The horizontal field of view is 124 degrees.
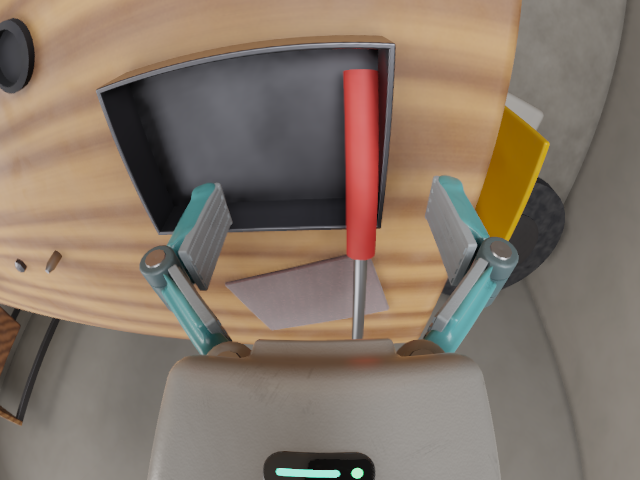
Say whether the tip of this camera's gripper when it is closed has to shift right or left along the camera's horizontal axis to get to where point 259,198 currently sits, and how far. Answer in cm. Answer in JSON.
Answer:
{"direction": "left", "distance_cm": 4.2}

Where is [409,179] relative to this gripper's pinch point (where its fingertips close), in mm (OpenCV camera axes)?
(53, -18, 41)

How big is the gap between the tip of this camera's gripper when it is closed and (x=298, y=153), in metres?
0.04

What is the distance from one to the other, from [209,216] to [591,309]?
1.51 m

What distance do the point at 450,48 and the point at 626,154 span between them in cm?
126.6

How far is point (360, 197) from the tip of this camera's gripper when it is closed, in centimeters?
1.7

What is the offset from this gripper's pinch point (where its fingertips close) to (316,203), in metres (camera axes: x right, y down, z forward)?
(-0.005, -0.003, 0.045)

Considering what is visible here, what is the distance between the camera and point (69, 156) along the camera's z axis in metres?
0.16

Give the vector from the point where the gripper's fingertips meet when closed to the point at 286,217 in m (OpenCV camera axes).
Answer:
(-0.023, 0.006, 0.037)

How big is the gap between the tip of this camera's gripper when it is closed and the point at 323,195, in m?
0.05

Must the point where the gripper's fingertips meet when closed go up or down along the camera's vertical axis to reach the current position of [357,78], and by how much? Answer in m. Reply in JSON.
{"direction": "up", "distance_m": 0.051}

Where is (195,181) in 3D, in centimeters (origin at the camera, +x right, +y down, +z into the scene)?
(-7.9, -3.7, 17.4)

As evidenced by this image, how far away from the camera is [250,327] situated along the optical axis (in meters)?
0.32

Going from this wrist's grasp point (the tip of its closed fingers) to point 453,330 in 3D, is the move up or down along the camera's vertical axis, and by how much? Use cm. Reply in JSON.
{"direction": "down", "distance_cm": 4.6}

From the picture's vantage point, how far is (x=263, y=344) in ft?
0.21

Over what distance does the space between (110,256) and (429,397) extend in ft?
0.96

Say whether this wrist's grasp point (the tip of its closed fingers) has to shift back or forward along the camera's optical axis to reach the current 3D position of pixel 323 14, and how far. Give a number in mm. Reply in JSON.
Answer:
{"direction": "back", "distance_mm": 25}

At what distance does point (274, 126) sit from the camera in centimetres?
14.9

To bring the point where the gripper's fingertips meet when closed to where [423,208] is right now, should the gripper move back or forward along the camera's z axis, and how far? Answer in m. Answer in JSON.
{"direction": "forward", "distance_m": 0.057}

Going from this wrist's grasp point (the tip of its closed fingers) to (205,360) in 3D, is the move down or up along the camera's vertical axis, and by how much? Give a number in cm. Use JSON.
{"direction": "down", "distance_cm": 4.6}
